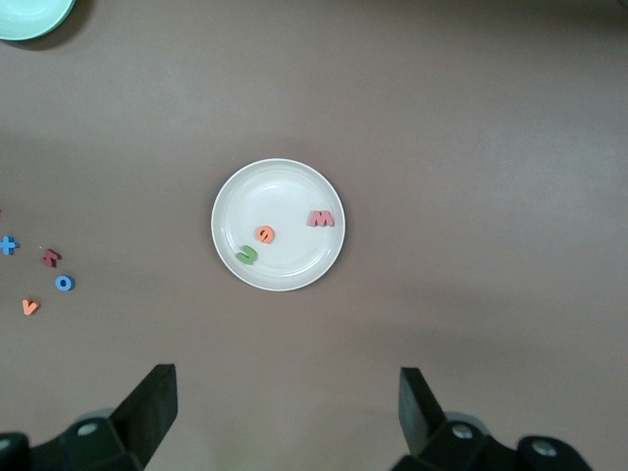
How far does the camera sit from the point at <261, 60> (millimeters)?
Maybe 553 mm.

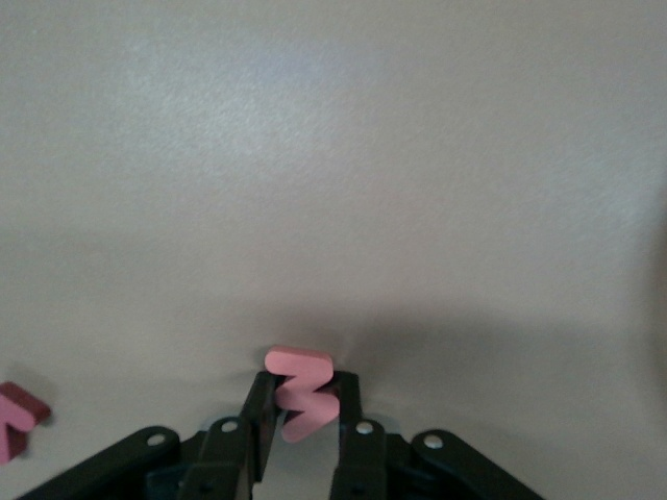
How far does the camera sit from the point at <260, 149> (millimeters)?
Maybe 156 mm.

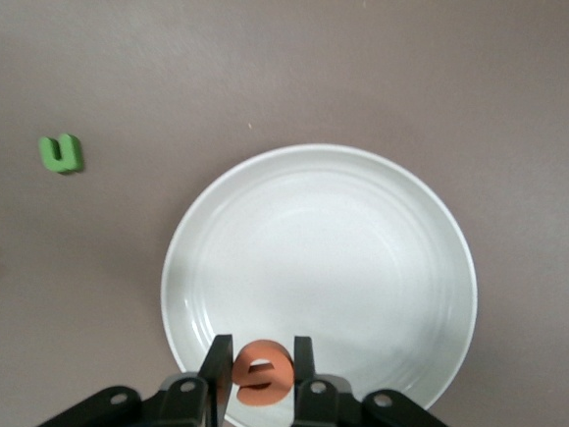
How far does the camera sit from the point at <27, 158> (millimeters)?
Maybe 271 mm.

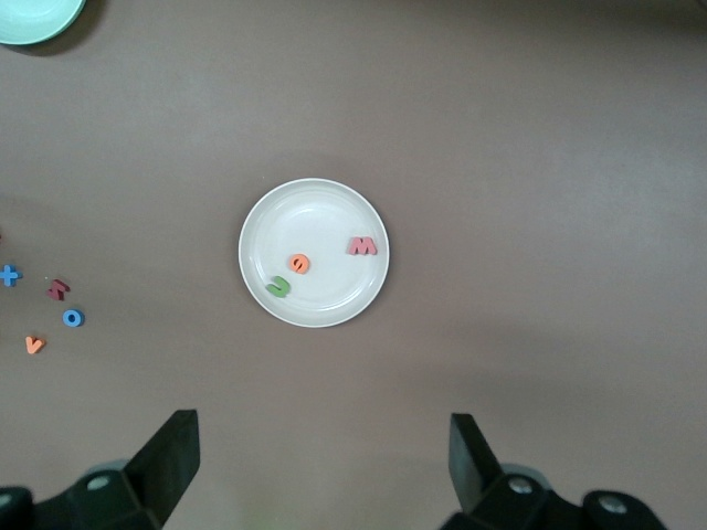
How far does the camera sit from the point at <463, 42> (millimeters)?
Maybe 545 mm.

